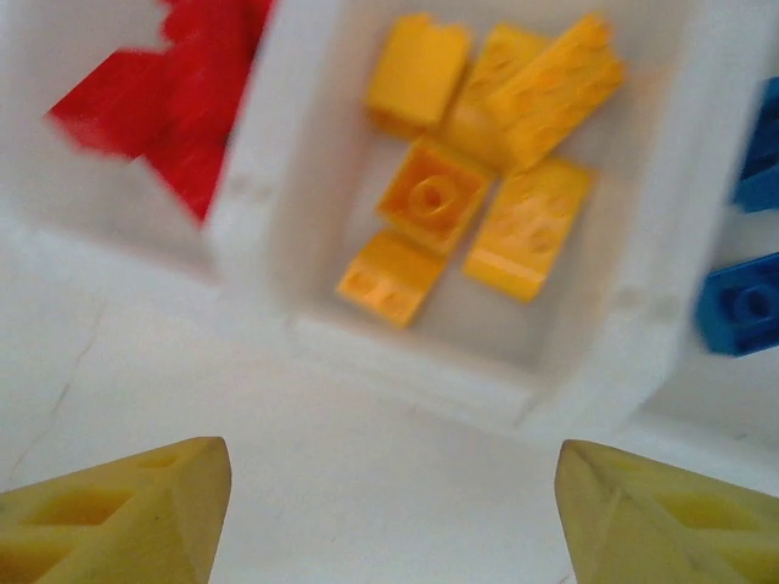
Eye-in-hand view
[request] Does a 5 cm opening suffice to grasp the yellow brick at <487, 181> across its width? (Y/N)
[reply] Y
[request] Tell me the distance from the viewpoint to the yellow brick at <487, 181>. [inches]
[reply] That's 6.7 in.
